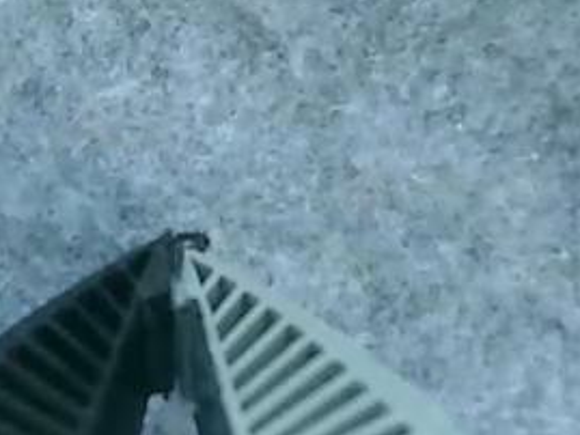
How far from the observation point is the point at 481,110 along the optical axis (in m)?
0.13

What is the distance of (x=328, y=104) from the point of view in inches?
5.24

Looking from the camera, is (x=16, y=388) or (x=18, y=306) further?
(x=18, y=306)

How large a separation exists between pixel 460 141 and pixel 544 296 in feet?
0.07

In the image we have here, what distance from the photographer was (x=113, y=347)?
0.351 ft

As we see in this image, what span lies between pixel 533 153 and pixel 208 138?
0.143ft

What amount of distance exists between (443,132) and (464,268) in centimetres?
1.8

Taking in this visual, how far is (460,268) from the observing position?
0.13m

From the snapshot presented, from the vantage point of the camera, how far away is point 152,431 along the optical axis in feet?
0.43

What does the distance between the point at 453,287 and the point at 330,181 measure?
0.070ft

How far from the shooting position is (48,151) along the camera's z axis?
0.432 feet

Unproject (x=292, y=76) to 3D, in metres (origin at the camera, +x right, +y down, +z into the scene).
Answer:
(0.000, -0.019, 0.133)

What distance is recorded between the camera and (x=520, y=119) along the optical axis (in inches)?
5.28

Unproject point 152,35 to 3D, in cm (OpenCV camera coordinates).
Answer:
(-1.9, -2.5, 13.2)

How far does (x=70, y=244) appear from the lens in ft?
0.43

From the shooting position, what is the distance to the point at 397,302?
0.13 m

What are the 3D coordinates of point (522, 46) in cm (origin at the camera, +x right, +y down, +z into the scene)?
(3.1, -2.3, 13.4)

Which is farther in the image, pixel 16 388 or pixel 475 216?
pixel 475 216

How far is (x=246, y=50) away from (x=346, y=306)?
3.7 centimetres

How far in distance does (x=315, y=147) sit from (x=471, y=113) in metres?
0.02
